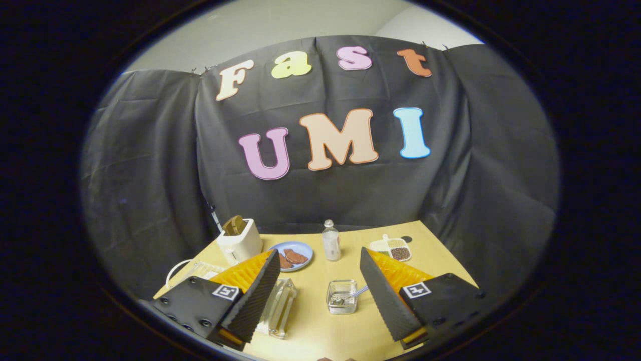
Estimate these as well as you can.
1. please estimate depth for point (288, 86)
71.8cm
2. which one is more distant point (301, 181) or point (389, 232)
point (301, 181)
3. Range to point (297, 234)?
79.7cm
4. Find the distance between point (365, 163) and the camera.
81.0cm
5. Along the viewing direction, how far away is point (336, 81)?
69.8cm
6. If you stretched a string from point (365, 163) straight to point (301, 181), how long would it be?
35.4cm
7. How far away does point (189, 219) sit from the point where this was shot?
72.3cm
